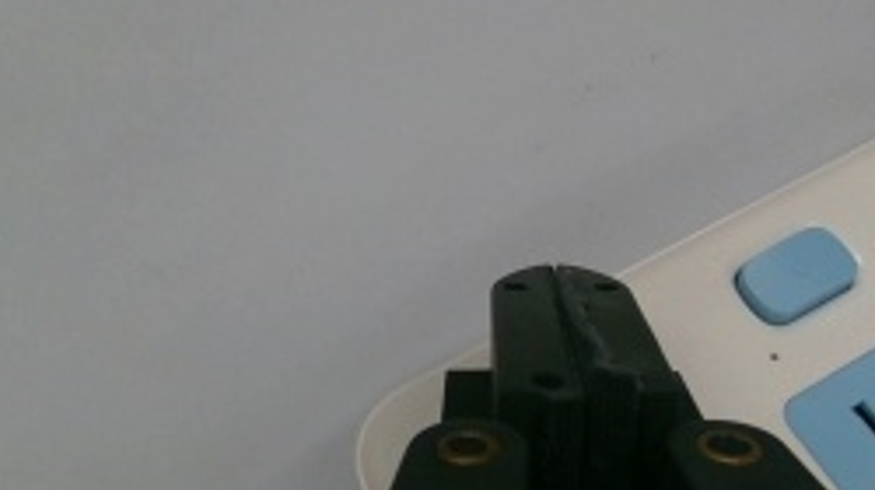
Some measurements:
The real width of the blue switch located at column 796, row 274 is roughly 1.2 cm.
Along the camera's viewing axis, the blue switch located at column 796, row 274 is 11.8 cm out.
